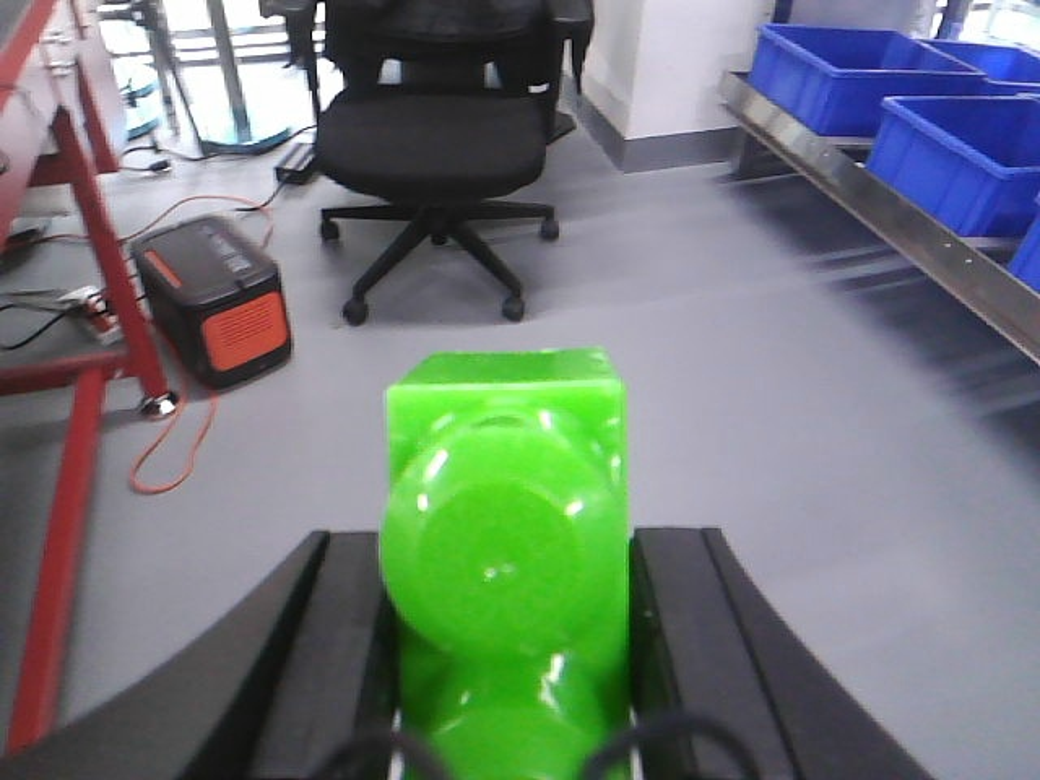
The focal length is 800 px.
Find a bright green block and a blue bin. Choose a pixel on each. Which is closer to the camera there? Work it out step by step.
Bright green block: at (504, 543), depth ≈ 9.1 cm
Blue bin: at (829, 73), depth ≈ 183.4 cm
Depths: 9.1 < 183.4
Closer: bright green block
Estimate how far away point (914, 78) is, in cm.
186.3
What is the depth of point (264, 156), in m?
2.569
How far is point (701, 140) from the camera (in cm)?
248.9
